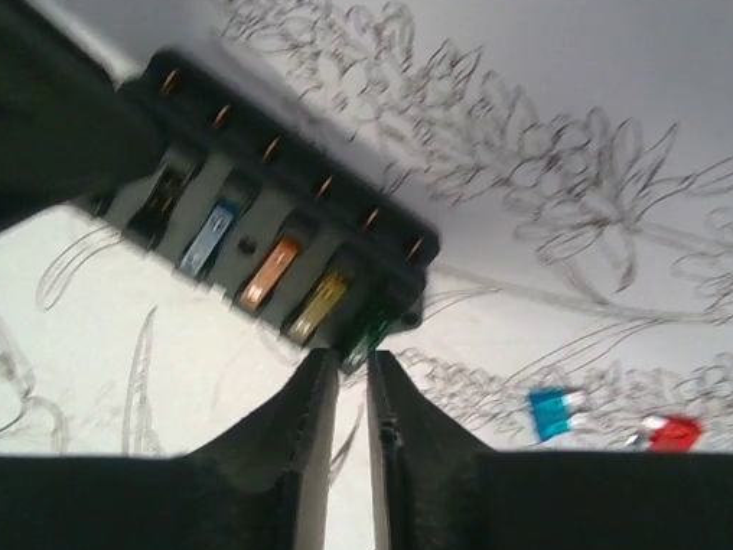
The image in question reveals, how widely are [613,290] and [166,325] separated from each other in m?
0.147

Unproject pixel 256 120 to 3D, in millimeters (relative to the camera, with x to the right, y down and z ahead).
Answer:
(-29, -41, 151)

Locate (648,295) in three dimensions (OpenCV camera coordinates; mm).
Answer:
(89, 6, 178)

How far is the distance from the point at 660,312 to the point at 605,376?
2.8 cm

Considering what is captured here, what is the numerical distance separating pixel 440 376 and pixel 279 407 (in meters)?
0.105

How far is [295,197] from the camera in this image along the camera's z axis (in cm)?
14.5

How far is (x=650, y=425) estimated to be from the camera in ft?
0.647

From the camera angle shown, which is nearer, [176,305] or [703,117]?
[703,117]

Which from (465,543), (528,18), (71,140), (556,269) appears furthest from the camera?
(556,269)

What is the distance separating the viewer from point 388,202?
160mm

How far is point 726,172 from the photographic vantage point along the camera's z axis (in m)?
0.161

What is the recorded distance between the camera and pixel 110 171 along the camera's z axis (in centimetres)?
12.4

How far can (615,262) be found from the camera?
174 mm

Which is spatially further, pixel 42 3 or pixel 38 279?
pixel 38 279

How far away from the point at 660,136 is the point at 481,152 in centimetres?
4.9

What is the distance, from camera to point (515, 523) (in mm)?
32

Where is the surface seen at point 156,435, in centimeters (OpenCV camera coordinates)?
(-8.0, 6.1, 21.2)

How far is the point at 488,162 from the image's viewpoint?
0.536 ft

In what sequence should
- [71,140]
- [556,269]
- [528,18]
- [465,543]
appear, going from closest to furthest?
[465,543]
[71,140]
[528,18]
[556,269]

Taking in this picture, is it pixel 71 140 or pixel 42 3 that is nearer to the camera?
pixel 71 140

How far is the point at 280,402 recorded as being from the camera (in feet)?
0.333

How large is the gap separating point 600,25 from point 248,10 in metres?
0.091

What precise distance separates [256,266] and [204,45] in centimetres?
6.1
